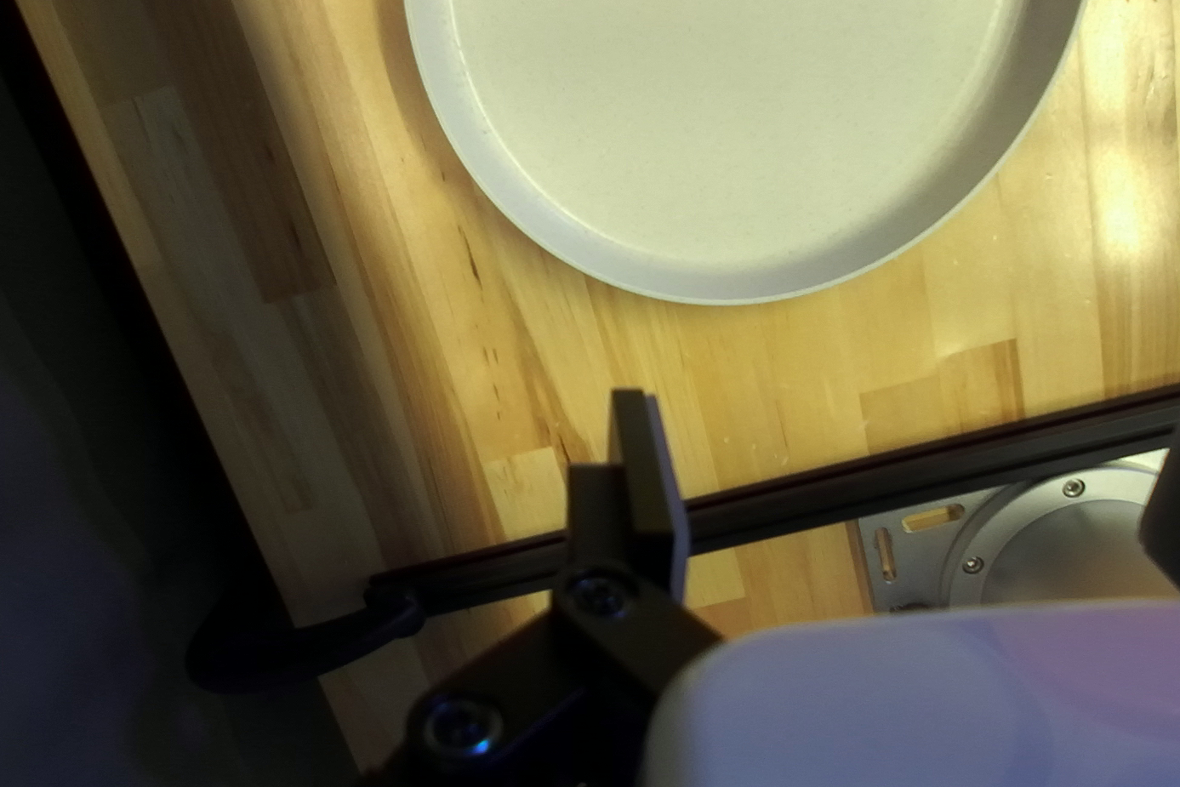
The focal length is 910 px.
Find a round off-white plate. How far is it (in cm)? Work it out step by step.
Location: (729, 112)
Endpoints: (442, 125), (1026, 125)
Size in pixels = 1026 - 442 = 584 px
Physical size: about 22.4 cm
Depth = focal length * physical size / size in pixels = 910 * 22.4 / 584 = 34.9 cm
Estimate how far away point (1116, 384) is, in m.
0.401
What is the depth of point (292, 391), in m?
0.414
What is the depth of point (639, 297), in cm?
39.4
